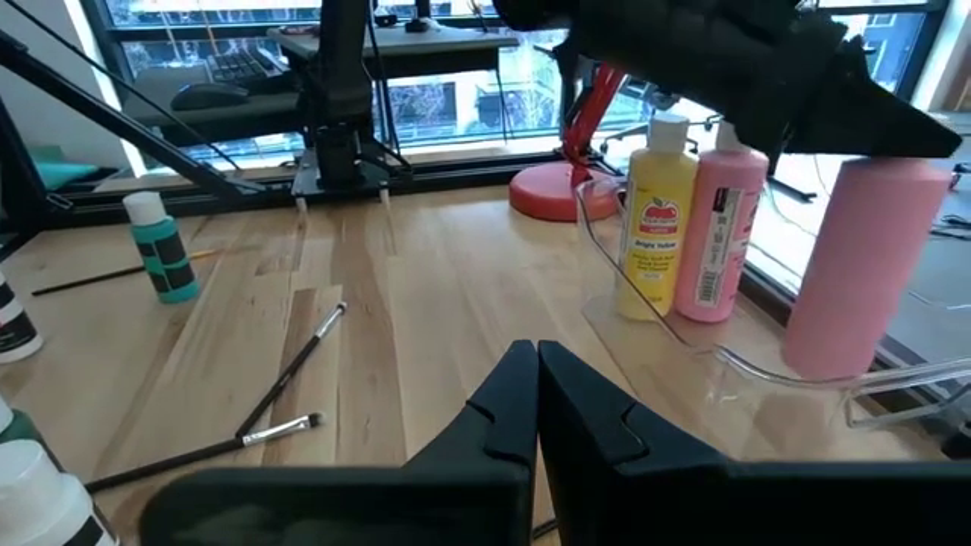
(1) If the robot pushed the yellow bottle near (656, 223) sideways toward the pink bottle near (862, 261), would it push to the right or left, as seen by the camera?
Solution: Right
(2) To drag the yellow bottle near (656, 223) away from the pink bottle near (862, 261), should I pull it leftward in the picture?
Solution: Yes
